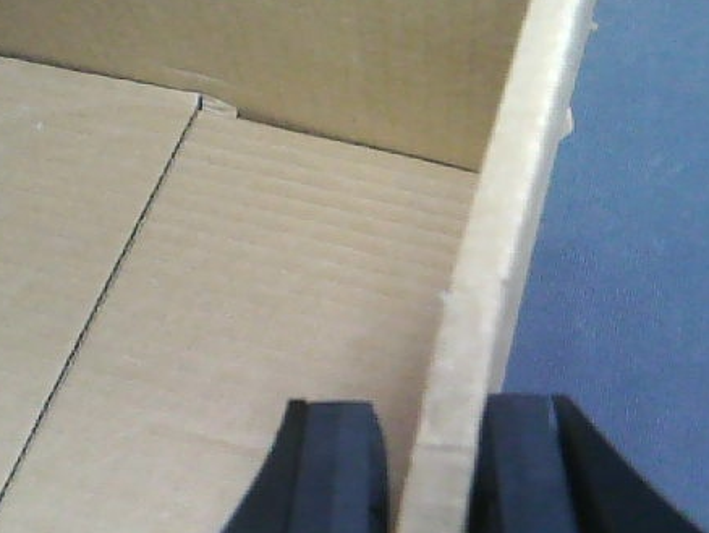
As far as I can tell, point (263, 475) is 95 millimetres from the camera.
The depth of point (258, 313) is 318 millimetres.
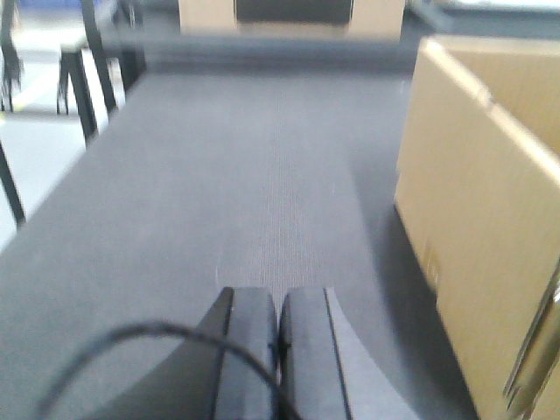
As far as I can tell, point (221, 127) is 738 millimetres from the camera.
The depth of point (510, 269) is 274 millimetres.
